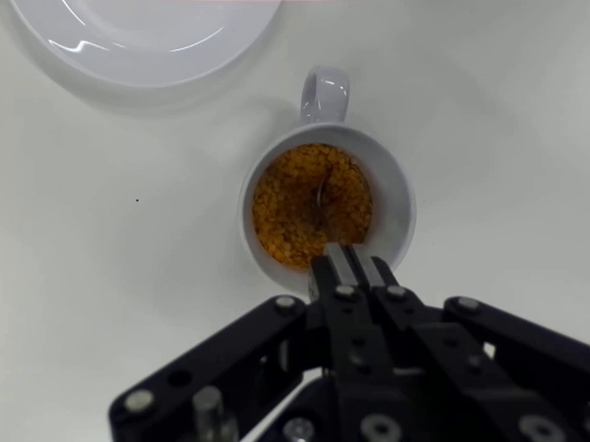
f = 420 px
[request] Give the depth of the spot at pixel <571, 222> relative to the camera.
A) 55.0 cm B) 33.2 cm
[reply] B)
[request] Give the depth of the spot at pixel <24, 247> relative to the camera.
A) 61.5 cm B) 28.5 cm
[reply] B)
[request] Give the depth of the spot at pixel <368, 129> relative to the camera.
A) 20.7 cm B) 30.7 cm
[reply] B)
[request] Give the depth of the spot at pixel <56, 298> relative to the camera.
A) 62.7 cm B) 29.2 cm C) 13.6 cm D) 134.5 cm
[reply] B)
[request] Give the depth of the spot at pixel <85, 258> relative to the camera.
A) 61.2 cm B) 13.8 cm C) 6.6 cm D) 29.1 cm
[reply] D)
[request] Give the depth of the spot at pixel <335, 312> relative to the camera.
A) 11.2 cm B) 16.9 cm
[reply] A)
